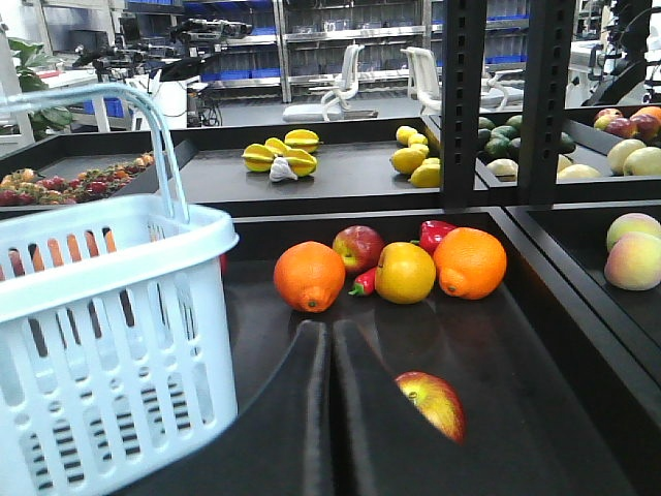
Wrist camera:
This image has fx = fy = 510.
Specify the displacement of the fingertips to the red apple, resolved along the gripper's left-right, up-down and forward-back axes.
The fingertips need to go 0.082m right, 0.191m down and 0.223m forward.
